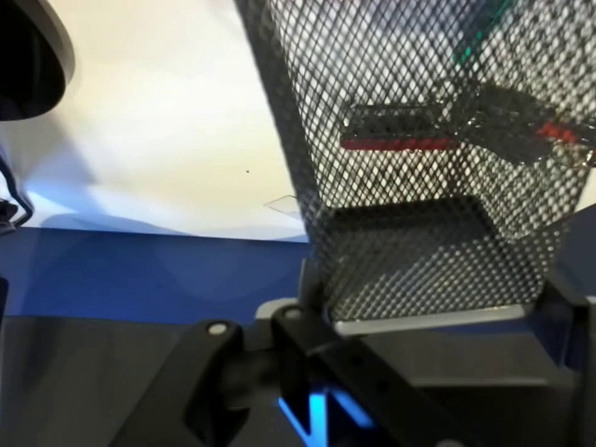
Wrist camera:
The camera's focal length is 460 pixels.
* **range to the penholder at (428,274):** 129 mm
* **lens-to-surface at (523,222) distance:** 117 mm
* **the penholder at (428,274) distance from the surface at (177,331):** 512 mm
